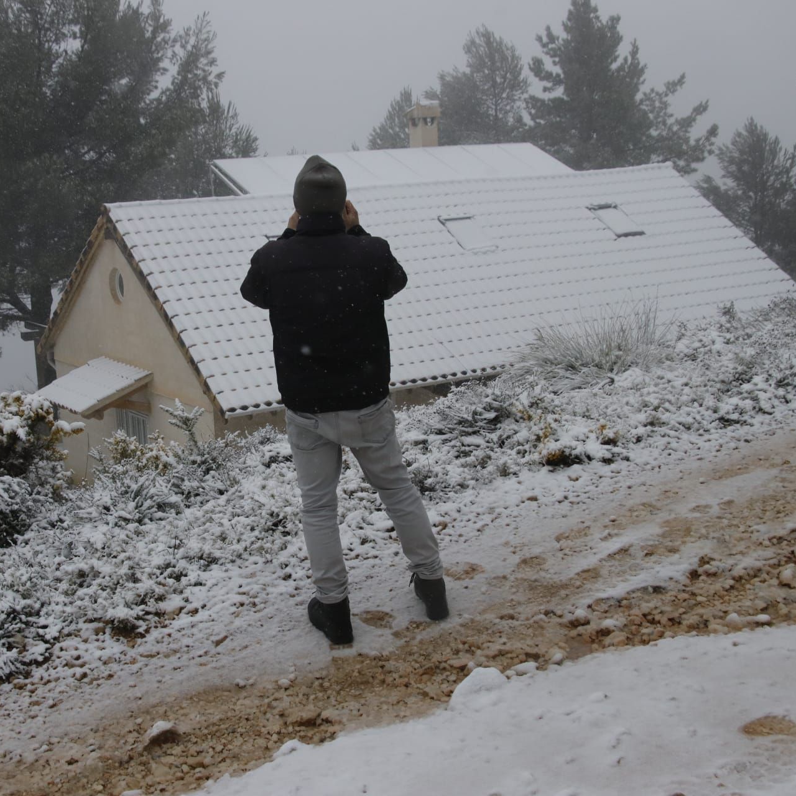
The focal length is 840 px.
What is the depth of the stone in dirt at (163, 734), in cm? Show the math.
Opposite edges: (142, 742), (179, 733)
Actual size ≈ 14.0 cm
Size in the image = √((179 − 142)² + (742 − 733)²) = 38 px
Depth = focal length × actual size / size in the image = 840 × 14.0 / 38 = 309.5 cm
